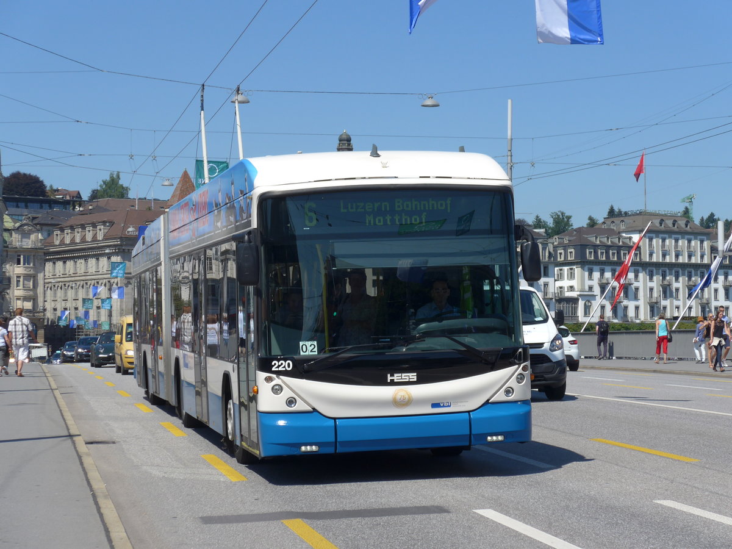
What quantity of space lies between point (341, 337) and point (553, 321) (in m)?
11.0

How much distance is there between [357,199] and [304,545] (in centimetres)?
366

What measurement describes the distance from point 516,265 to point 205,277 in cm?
421

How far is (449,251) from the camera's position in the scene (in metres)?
9.66

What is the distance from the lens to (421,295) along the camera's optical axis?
9500 millimetres

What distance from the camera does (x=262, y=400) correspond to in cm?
943

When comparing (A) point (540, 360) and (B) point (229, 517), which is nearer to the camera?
(B) point (229, 517)

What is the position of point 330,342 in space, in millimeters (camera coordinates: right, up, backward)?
(-303, -588, -9422)

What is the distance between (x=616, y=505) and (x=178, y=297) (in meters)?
8.28

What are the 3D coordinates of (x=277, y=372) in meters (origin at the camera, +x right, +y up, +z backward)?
(-0.76, -0.84, -9.40)

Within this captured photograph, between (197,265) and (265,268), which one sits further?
(197,265)

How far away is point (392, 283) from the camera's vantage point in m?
9.49

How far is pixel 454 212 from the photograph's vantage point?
9820mm

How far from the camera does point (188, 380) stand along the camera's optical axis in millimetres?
14328

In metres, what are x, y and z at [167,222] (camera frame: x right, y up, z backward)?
(-2.99, 0.78, -16.41)

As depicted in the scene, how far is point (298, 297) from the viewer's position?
30.9 feet

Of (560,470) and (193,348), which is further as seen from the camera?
(193,348)

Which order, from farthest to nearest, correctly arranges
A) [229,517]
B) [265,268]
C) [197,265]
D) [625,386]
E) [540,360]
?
1. [625,386]
2. [540,360]
3. [197,265]
4. [265,268]
5. [229,517]

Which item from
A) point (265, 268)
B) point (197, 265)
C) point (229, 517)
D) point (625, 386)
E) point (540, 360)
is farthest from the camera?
point (625, 386)

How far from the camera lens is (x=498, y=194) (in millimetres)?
10023

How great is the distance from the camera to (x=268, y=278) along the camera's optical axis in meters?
9.54

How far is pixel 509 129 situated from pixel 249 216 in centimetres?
3387

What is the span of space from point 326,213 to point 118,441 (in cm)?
574
